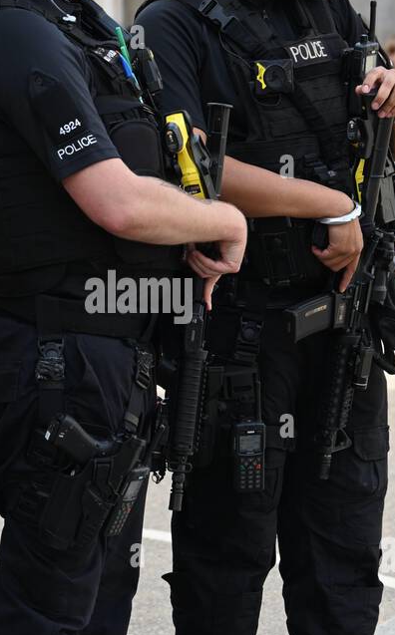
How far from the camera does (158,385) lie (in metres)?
8.99

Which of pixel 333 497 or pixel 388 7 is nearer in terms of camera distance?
pixel 333 497

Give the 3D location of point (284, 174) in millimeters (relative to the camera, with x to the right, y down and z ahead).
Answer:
(185, -302, 9716)

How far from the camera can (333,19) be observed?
10063mm

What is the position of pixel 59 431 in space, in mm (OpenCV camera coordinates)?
(-248, 204, 8239)

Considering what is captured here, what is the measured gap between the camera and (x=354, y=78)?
32.3ft

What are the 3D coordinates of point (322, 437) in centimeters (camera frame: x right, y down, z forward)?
(27, 26, 986)

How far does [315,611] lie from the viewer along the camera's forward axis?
1008cm

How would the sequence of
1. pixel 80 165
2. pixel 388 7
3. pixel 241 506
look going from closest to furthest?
pixel 80 165 < pixel 241 506 < pixel 388 7

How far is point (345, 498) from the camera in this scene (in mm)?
10042

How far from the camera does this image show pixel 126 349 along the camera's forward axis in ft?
27.9

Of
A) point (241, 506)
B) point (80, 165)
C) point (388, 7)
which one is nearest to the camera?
point (80, 165)

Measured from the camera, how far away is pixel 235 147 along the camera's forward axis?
975 centimetres

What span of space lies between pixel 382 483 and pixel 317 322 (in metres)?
0.57

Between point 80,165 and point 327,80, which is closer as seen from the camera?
point 80,165

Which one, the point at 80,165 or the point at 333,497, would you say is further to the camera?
the point at 333,497

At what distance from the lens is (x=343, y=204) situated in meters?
9.76

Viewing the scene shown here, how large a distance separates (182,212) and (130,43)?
113 cm

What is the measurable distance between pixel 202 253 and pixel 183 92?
2.72 feet

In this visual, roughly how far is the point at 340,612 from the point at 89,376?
1.85 meters

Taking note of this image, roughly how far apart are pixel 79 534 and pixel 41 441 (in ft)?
0.63

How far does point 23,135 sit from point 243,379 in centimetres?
159

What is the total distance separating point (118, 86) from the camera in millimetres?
8587
